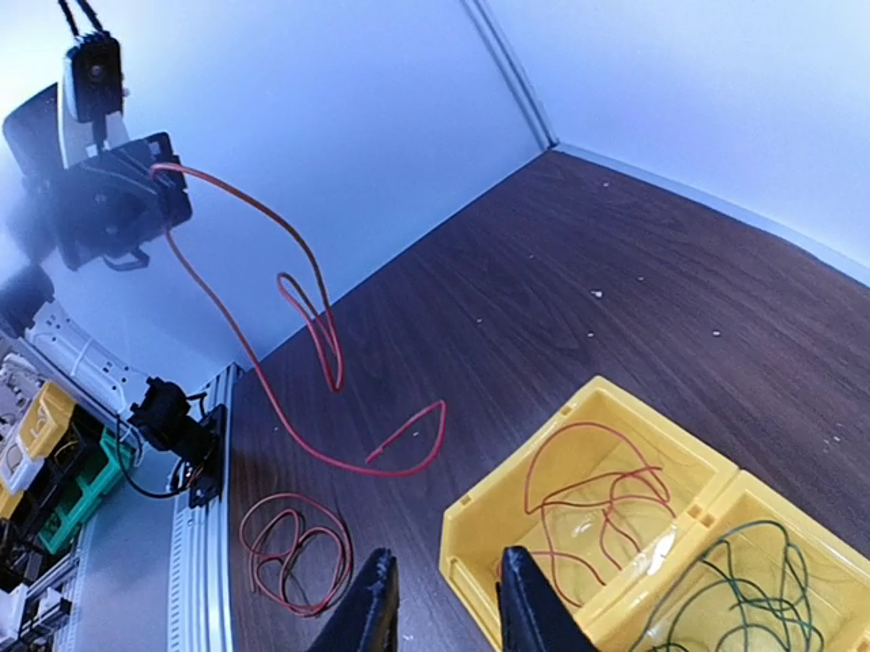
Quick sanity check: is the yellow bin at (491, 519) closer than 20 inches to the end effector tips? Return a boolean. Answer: True
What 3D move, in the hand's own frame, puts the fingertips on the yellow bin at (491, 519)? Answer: Right 1.3 inches, then down 6.1 inches, then forward 6.1 inches
